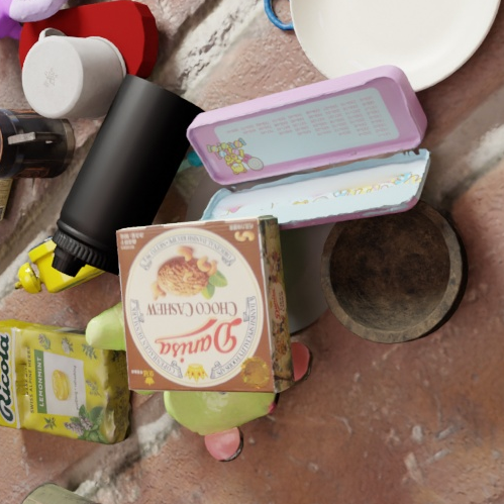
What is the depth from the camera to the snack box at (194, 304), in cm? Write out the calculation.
Edge pixels: (121, 302), (286, 302)
True size across the view ≈ 14.3 cm
Size in pixels = 286 − 121 = 165 px
Focal length ≈ 930 px
Depth = focal length × true size ÷ size in pixels = 930 × 14.3 ÷ 165 = 80.6 cm
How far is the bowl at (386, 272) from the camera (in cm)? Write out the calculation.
Edge pixels: (321, 272), (467, 272)
True size across the view ≈ 12.1 cm
Size in pixels = 467 − 321 = 146 px
Depth = focal length × true size ÷ size in pixels = 930 × 12.1 ÷ 146 = 77.1 cm
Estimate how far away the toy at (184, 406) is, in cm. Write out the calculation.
Edge pixels: (94, 316), (242, 451)
True size across the view ≈ 19.0 cm
Size in pixels = √((242 − 94)² + (451 − 316)²) = 200 px
Depth = focal length × true size ÷ size in pixels = 930 × 19.0 ÷ 200 = 88.3 cm
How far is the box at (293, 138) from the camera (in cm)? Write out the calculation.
Edge pixels: (200, 161), (426, 117)
True size across the view ≈ 19.7 cm
Size in pixels = √((426 − 200)² + (161 − 117)²) = 230 px
Depth = focal length × true size ÷ size in pixels = 930 × 19.7 ÷ 230 = 79.7 cm
